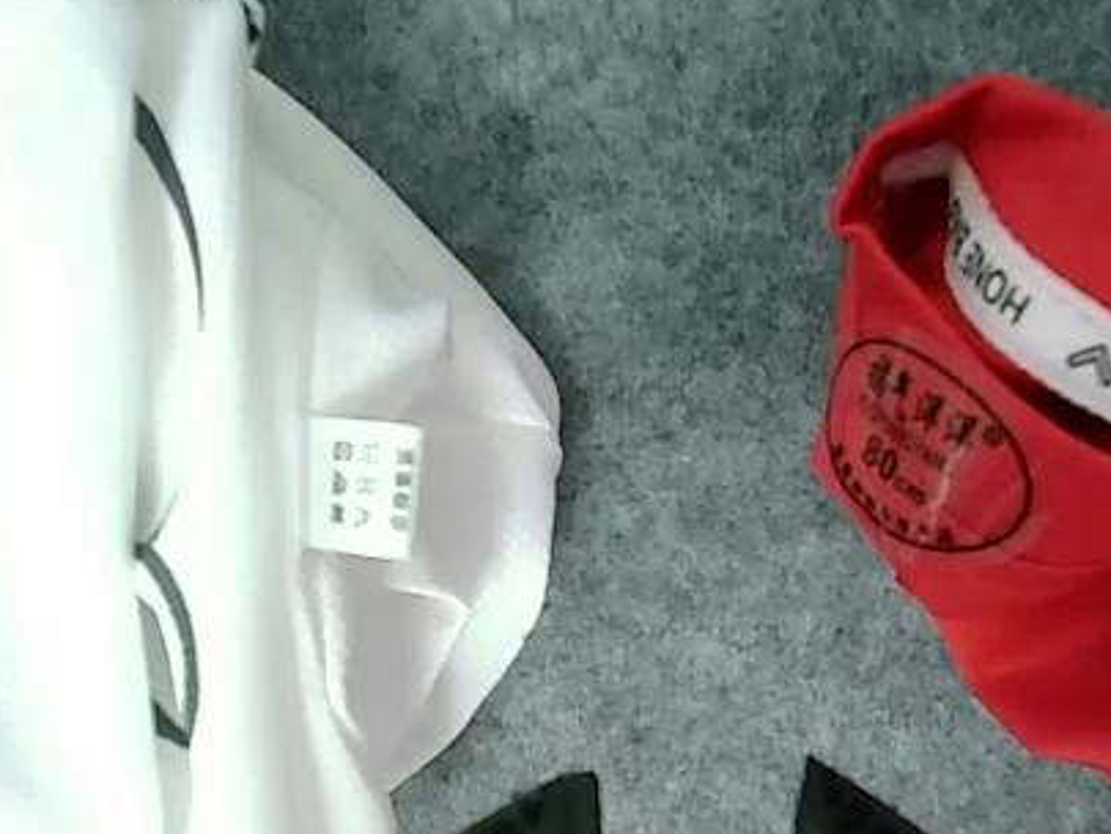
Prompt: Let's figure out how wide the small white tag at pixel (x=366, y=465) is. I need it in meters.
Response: That'd be about 0.010 m.

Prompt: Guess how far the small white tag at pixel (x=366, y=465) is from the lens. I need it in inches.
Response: Depth: 4.8 in.

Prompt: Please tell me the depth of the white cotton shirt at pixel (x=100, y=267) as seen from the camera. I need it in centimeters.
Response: Close to 12.1 cm.

